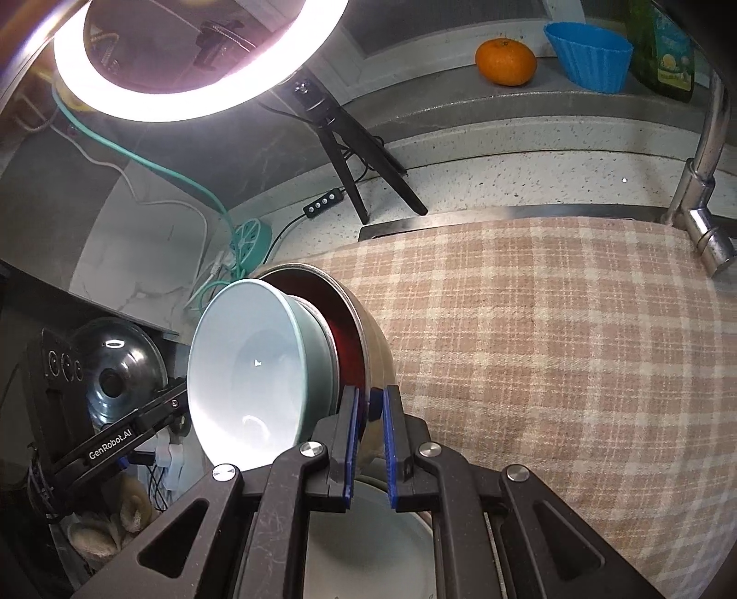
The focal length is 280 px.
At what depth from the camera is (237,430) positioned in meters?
0.149

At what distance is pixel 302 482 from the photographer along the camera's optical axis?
2.60 inches

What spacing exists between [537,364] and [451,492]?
0.559ft

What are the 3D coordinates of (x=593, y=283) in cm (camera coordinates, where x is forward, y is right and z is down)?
(18.4, 18.9, -3.1)

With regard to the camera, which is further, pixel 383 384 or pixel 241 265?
pixel 241 265

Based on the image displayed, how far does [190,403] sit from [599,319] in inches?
12.05

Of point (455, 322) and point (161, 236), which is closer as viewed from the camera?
point (455, 322)

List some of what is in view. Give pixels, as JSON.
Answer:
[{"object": "glass pot lid", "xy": [120, 373]}]

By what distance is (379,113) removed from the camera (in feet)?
1.055

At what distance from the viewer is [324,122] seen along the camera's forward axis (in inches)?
9.12

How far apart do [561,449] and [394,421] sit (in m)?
0.163

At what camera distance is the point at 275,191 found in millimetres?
470

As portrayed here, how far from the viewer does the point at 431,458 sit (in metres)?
0.075

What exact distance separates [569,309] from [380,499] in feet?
0.685

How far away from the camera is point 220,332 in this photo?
0.161 m

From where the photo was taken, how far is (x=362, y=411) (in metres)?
0.115

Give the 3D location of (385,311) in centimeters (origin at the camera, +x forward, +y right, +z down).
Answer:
(28.1, 1.5, -0.8)
